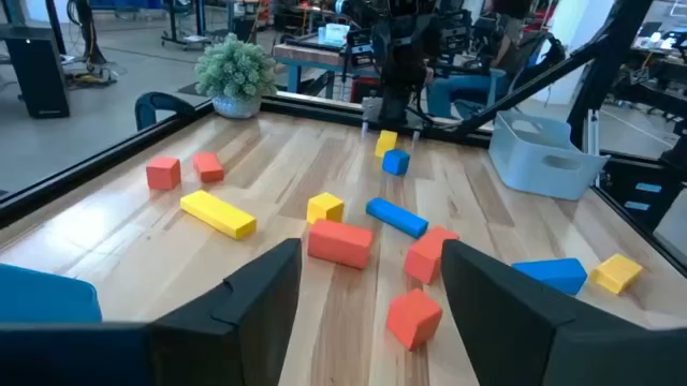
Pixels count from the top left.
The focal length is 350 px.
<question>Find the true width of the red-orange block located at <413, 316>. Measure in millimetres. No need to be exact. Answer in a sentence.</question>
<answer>My estimate is 40 mm.</answer>
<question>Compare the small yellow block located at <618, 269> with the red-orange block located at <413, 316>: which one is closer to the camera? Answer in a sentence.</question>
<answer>The red-orange block is nearer the lens.</answer>
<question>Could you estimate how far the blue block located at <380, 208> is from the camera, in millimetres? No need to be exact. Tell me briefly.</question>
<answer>Depth: 434 mm.</answer>
